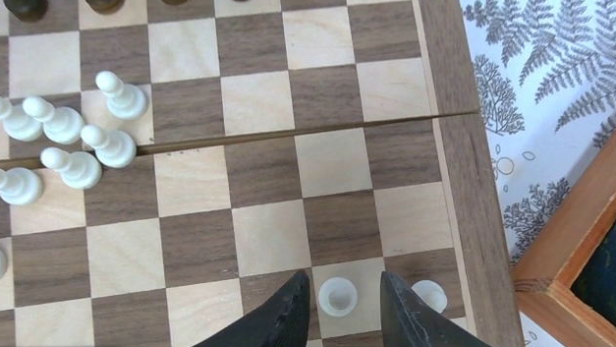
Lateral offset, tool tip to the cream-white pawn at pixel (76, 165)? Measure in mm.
left: 110

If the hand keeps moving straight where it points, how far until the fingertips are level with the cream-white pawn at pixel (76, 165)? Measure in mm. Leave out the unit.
49

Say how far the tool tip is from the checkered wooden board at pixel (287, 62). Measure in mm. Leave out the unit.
107

